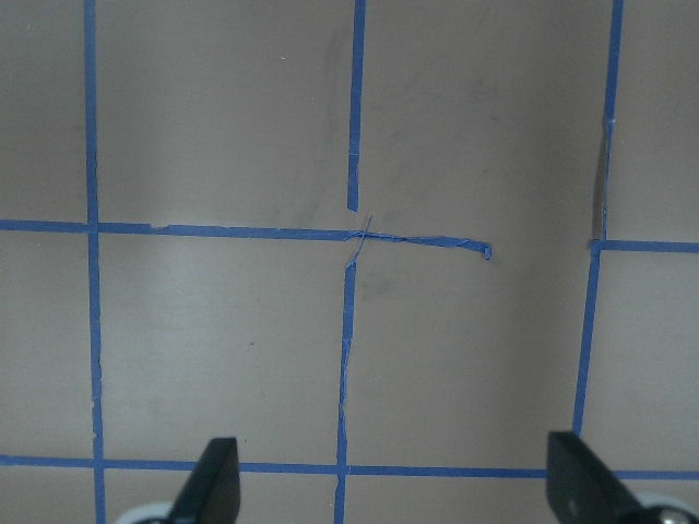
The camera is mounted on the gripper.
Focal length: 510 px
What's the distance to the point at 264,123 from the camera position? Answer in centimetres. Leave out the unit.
46.8

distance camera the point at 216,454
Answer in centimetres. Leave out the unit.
13.3

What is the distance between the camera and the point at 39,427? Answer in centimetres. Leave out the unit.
50.1

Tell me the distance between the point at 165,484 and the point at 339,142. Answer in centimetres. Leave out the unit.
38.2

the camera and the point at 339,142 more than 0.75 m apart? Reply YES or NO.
NO.

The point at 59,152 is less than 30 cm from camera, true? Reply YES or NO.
NO.

